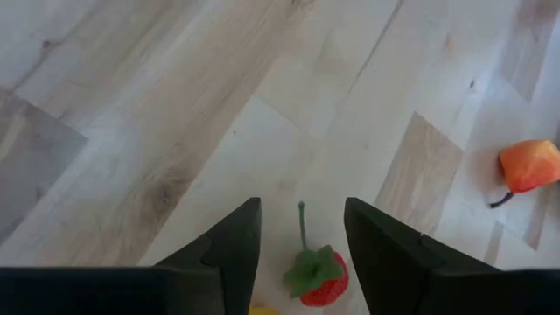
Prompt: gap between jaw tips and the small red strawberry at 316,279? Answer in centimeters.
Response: approx 3.7 cm

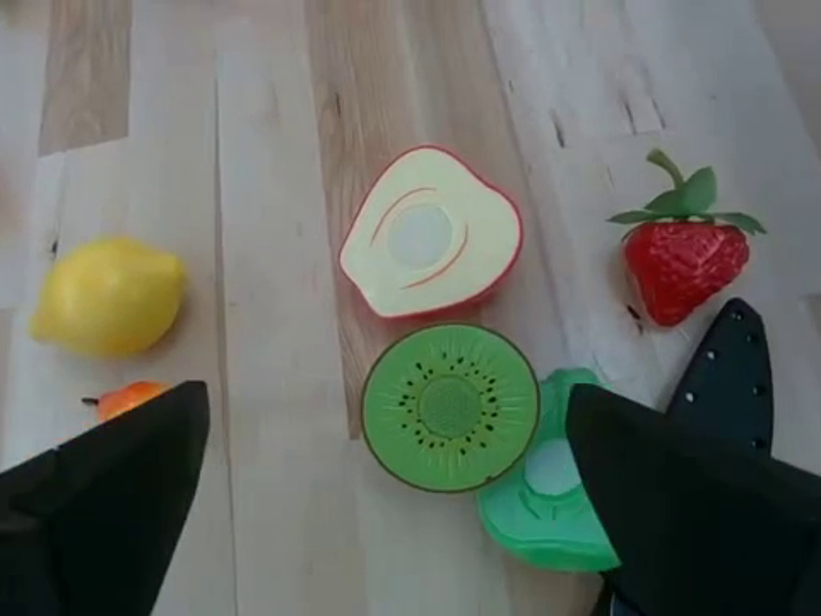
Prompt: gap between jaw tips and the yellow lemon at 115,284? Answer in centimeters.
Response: approx 12.1 cm

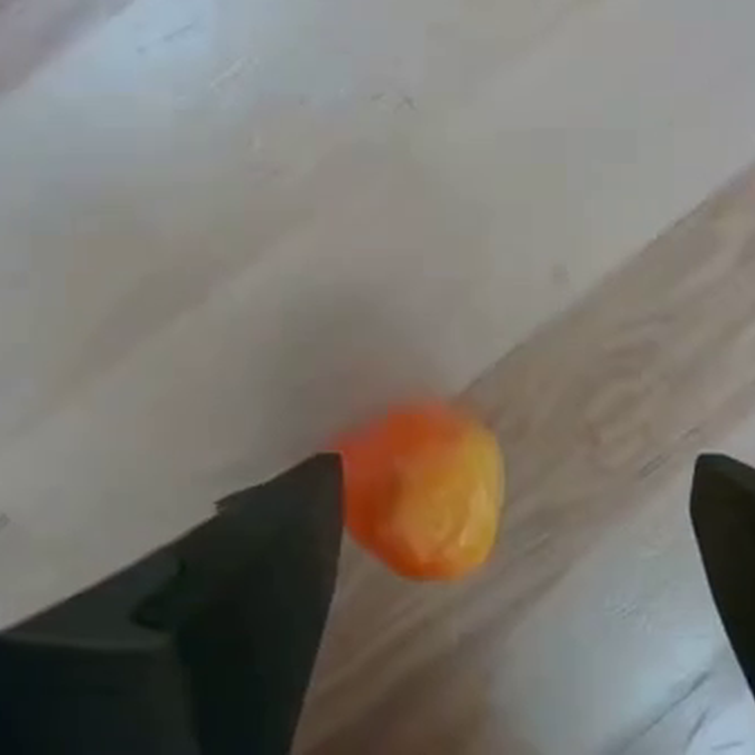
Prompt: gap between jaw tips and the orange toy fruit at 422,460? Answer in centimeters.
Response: approx 1.9 cm

